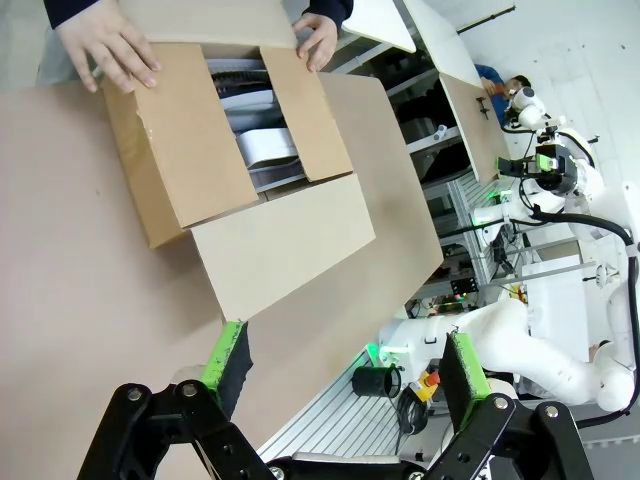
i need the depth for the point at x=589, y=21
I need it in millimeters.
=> 1938 mm.
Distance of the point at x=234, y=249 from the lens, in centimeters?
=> 41.8 cm.
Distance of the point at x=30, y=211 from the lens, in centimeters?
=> 33.1 cm.
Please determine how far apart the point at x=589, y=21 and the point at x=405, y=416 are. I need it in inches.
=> 124.7 in.
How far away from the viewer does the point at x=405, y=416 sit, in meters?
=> 1.005 m.
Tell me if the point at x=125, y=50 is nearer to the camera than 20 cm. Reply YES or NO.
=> NO.
